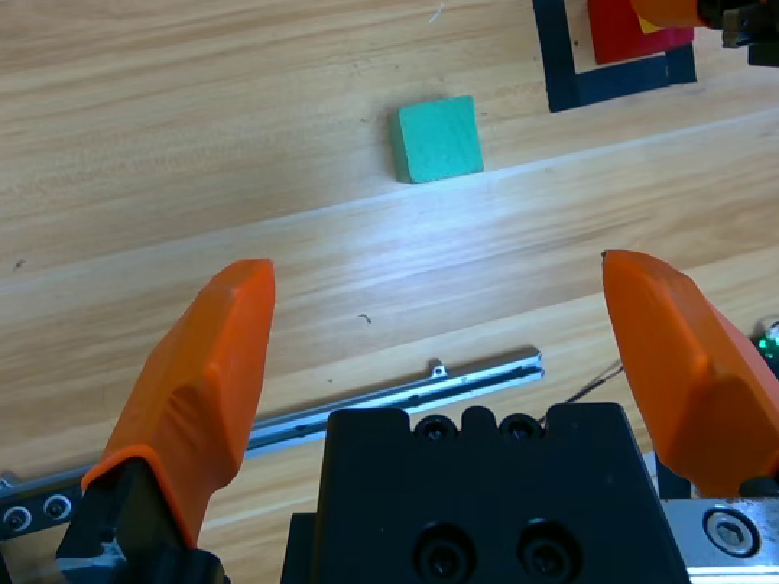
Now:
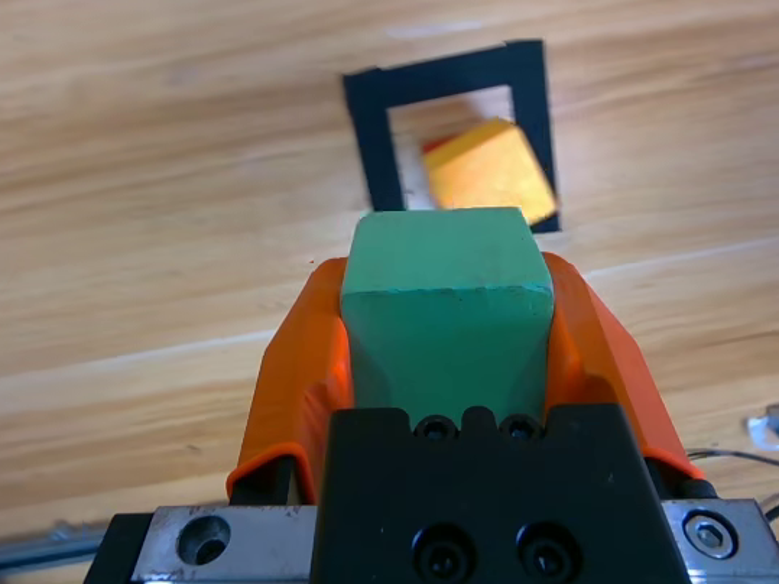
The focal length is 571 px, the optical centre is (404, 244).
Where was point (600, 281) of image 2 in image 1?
[726, 131]
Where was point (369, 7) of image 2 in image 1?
out of view
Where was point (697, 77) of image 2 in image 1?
out of view
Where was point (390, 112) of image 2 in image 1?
out of view
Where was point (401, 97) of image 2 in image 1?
out of view
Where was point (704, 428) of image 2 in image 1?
out of view
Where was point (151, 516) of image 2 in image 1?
on the gripper
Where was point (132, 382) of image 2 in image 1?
[310, 242]
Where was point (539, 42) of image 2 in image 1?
out of view
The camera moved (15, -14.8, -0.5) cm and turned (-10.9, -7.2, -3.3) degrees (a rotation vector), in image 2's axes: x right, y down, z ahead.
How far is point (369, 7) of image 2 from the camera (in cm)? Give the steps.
Match in image 1: out of view, so can't triangulate
Depth by eye ≈ 27.4 cm
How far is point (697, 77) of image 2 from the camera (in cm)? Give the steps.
Match in image 1: out of view, so can't triangulate
Depth by eye ≈ 29.0 cm
